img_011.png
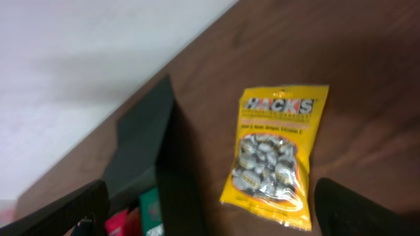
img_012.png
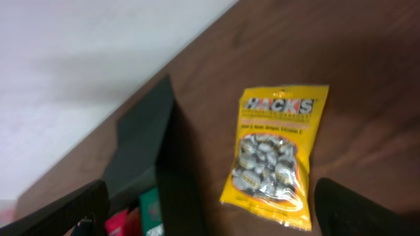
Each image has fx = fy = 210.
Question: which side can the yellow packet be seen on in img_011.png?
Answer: Right

